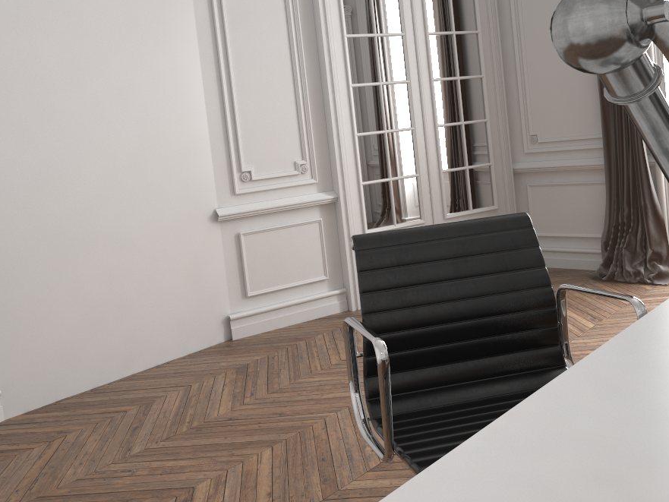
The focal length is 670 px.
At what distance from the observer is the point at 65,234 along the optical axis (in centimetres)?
343

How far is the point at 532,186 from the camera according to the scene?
5.20m

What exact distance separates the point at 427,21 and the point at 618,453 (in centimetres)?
428

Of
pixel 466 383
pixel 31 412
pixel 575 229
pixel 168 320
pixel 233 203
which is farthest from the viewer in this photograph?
pixel 575 229

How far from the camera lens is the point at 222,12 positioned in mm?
3989

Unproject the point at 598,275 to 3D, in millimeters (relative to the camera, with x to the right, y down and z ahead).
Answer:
(1805, 160, 4689)

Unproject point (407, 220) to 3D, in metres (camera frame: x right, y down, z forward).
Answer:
(0.51, -0.22, 4.77)

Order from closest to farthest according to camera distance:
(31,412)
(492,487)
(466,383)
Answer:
(492,487), (466,383), (31,412)

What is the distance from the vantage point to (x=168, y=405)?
324 centimetres

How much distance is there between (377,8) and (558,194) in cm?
195

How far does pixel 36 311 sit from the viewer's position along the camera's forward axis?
3.35 m

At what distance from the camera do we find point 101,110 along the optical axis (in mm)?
3522

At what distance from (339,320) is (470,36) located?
2330mm

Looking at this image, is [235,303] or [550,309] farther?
[235,303]

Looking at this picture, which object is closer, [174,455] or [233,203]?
[174,455]

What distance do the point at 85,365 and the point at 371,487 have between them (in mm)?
1882

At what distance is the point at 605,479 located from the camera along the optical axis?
0.80 meters

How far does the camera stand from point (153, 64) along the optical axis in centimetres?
373

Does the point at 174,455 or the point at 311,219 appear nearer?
the point at 174,455

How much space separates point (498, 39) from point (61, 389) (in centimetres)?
384

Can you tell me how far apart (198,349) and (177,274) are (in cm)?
48

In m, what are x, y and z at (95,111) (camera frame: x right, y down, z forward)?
(-1.28, -0.74, 3.50)

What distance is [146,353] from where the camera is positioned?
3804 mm
